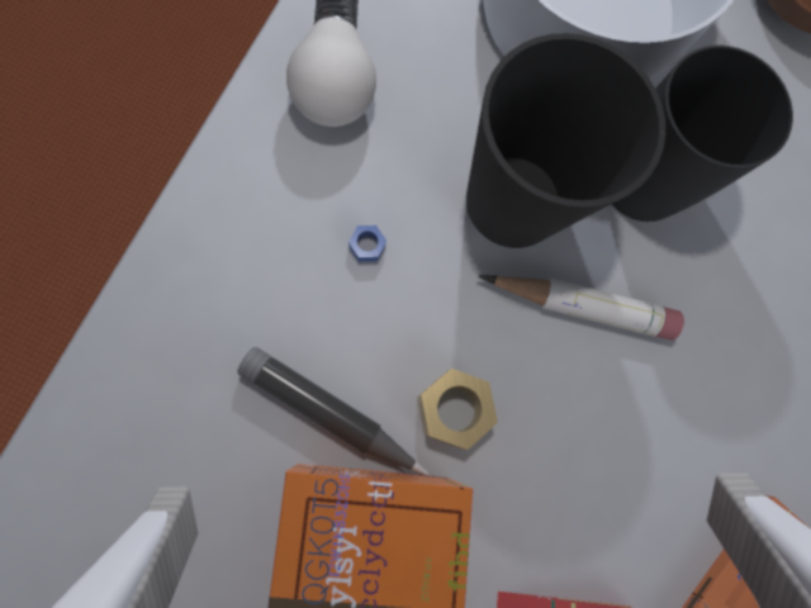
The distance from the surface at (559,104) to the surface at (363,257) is 137 millimetres.
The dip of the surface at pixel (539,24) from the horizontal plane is 89 degrees.
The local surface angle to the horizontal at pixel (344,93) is 49 degrees.
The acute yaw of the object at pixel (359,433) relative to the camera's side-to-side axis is 32 degrees.
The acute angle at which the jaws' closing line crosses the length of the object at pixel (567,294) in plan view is 15 degrees.
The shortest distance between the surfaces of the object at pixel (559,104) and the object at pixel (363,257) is 53 millimetres.
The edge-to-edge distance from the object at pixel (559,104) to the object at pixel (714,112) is 13 millimetres.
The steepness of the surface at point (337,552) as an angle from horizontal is 0 degrees.
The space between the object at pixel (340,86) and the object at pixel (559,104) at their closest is 69 millimetres.
